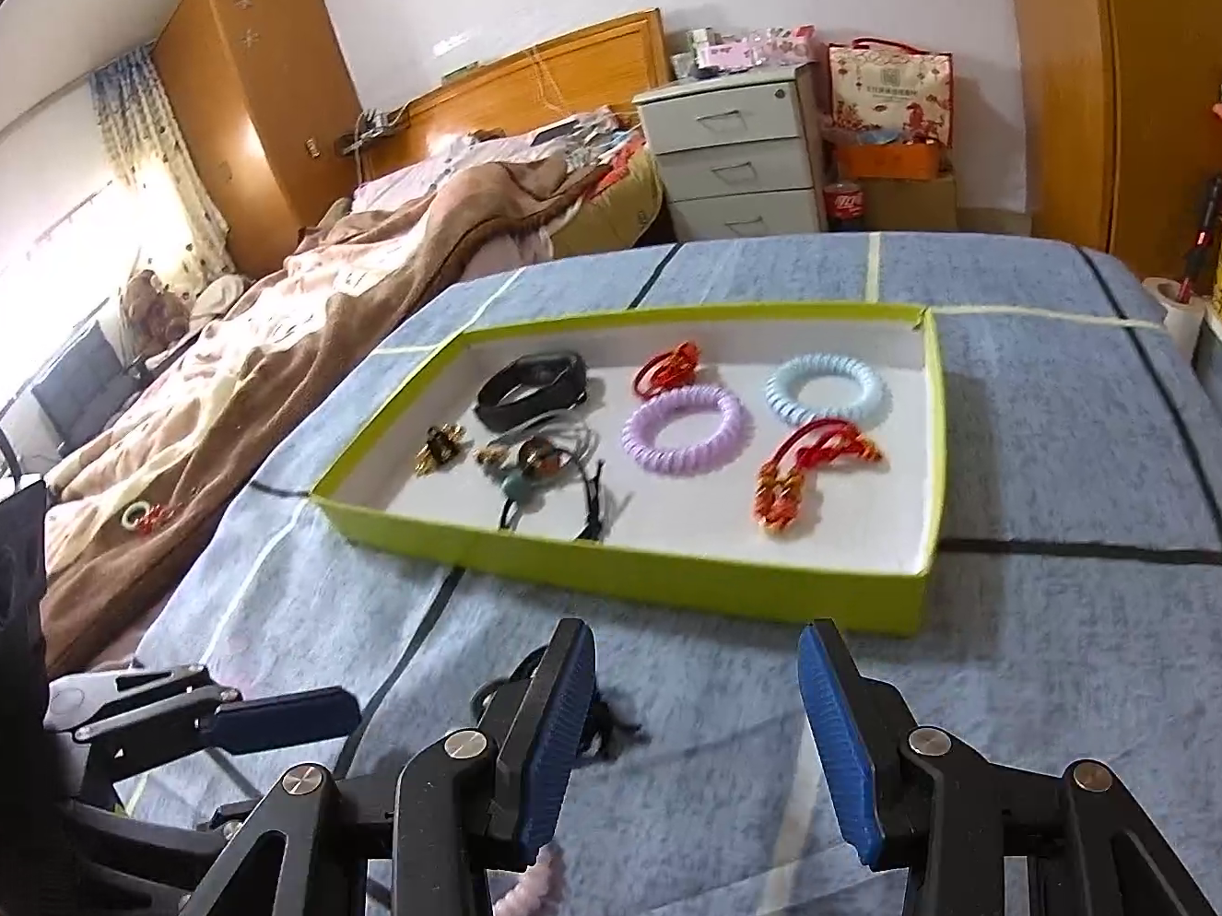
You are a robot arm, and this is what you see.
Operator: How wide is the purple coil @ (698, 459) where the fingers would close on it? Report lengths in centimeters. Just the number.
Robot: 5.4
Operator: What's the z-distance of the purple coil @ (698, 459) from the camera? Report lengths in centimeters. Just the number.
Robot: 23.1
